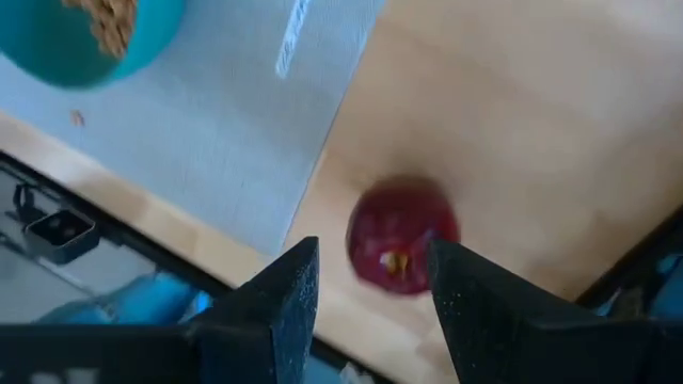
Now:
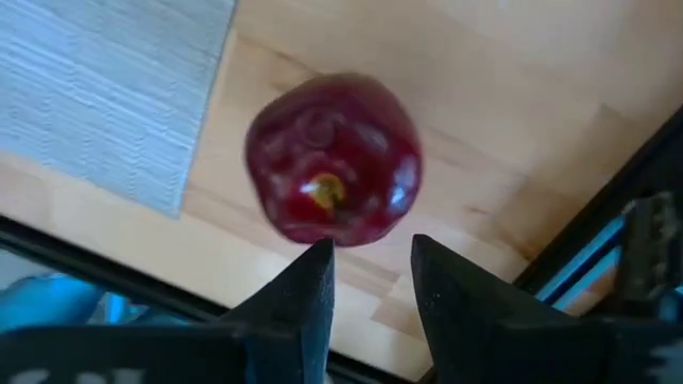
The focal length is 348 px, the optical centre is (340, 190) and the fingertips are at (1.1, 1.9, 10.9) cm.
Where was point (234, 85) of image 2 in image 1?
[323, 181]
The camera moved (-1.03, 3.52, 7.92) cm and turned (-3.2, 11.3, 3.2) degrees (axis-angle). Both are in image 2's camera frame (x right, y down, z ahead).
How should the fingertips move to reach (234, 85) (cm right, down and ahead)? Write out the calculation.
Same point in image 1: (323, 181)
Lens distortion: small
Without the rotation = (323, 181) rotated by (3.2, -11.3, -3.2) degrees = (251, 164)
Shift in y = 164 - 85 = 79 px
Pixels from centre = 164 - 190 = -26 px
Depth = (focal length × move down - pixels from centre × move ahead) / shift = (348 × 3.52 - (-26) × 7.92) / 79 = (1224.96 - (-205.92)) / 79 = 1430.88 / 79 = 18.1 cm
Right of the camera = (x - centre x) × depth / focal length = (234 - 340) × 18.1 / 348 = -5.5 cm
Down from the camera = (y - centre y) × depth / focal length = (85 - 190) × 18.1 / 348 = -5.5 cm
From the fingertips = (right, down, depth) - fingertips = (-5.5, -5.5, 18.1) - (1.1, 1.9, 10.9) = (-6.6, -7.4, 7.2) cm
Would closing now pinch that exact spot? no
